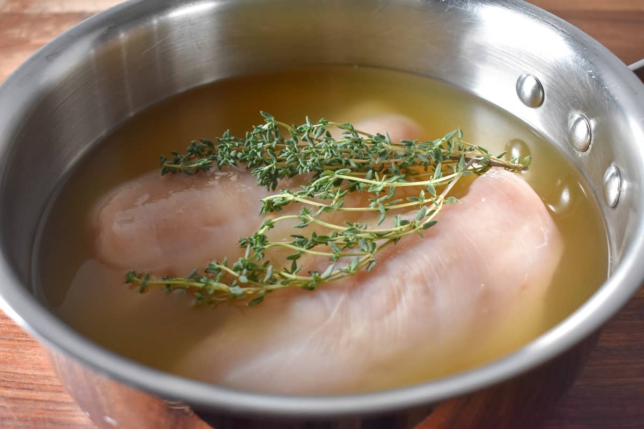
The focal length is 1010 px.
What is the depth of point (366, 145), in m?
0.376
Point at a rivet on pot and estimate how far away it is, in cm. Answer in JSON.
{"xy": [612, 186], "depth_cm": 36.9}
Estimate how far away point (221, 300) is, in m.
0.339
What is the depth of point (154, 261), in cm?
35.0
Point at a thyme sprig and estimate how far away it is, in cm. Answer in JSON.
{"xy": [322, 199], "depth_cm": 35.3}
